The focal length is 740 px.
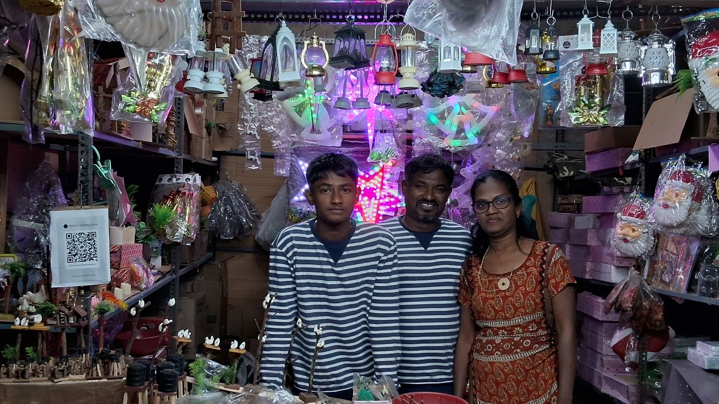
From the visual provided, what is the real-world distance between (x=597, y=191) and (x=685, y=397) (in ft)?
7.12

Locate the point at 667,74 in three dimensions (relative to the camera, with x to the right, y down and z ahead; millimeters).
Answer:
(1349, -563, 3300)

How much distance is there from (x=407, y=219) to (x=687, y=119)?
1457mm

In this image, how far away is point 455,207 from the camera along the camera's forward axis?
499cm

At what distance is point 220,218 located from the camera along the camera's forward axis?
5635 mm

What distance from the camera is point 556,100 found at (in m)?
4.47

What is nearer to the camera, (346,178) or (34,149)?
(346,178)

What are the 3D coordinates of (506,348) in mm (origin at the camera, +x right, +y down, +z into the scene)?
(597, 599, 3050)

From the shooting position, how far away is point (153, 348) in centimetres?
363

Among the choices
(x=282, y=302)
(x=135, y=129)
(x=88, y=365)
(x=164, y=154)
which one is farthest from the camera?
(x=164, y=154)

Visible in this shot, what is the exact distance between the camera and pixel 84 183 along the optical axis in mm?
2870

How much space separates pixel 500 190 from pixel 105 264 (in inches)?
63.0

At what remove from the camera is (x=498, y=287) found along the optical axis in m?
3.05

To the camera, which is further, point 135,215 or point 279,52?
point 135,215

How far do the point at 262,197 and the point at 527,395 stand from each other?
134 inches

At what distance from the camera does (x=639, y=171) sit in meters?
4.31

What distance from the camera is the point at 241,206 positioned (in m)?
5.75

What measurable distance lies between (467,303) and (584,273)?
182 centimetres

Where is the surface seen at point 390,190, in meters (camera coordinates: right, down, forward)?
(0.21, -0.08, 5.23)

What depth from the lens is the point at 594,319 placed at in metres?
4.43

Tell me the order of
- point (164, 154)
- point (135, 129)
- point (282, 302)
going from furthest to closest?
point (164, 154)
point (135, 129)
point (282, 302)

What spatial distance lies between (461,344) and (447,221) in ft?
1.77

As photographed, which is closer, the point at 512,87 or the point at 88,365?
the point at 88,365
